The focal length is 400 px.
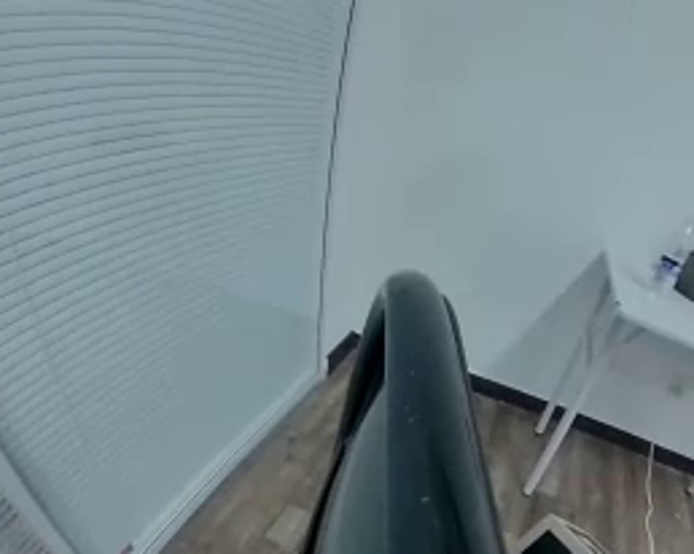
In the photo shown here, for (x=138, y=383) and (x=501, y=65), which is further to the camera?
(x=501, y=65)

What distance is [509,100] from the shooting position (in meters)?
1.307

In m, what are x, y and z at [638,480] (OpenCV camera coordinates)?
(1.171, 0.754, 1.211)

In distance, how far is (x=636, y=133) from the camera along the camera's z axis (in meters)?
1.147

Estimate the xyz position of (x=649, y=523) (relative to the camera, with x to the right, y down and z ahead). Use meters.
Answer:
(1.092, 0.832, 1.011)

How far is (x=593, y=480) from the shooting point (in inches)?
47.65

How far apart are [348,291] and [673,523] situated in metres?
1.627

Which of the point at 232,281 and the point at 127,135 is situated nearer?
the point at 127,135

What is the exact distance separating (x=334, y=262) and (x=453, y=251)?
0.440m

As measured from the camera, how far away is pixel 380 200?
161.0 centimetres

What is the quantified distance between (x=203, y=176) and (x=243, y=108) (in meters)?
0.186

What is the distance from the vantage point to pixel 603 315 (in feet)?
4.131

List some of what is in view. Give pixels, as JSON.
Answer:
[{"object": "backrest", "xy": [418, 517]}]

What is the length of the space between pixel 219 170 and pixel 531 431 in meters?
1.419

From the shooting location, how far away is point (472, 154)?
4.627 ft

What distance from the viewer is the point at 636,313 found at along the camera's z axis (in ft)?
2.616

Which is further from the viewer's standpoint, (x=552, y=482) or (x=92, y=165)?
(x=552, y=482)

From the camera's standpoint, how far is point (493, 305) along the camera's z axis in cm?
152.2
